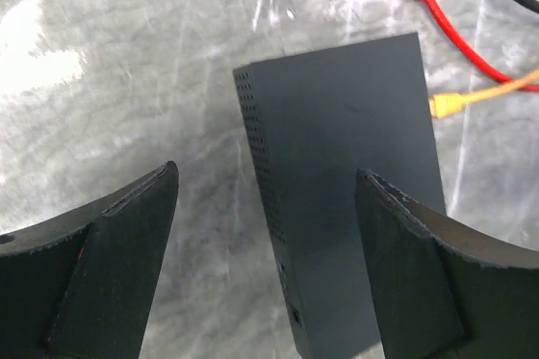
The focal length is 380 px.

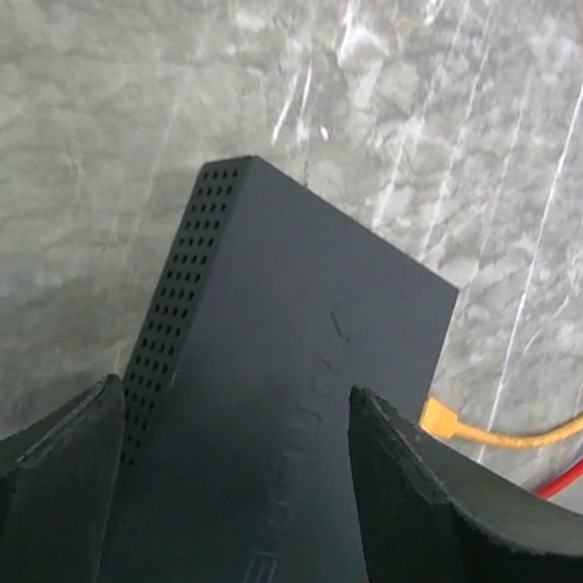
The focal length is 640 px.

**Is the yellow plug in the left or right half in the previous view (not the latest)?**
Right.

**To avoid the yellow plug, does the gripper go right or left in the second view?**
Left.

